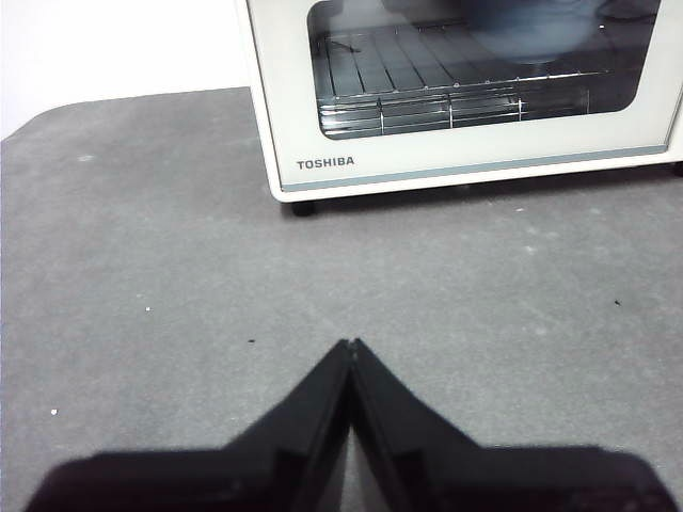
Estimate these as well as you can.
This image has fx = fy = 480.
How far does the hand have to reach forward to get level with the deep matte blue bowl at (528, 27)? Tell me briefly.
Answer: Approximately 22.7 centimeters.
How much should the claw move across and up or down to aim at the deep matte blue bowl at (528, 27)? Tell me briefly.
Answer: Correction is 11.4 centimeters right and 10.0 centimeters up.
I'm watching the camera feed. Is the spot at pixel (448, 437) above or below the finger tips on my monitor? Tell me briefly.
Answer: In the 2D image, the spot at pixel (448, 437) is below the finger tips.
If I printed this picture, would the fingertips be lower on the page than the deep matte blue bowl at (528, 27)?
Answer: Yes.
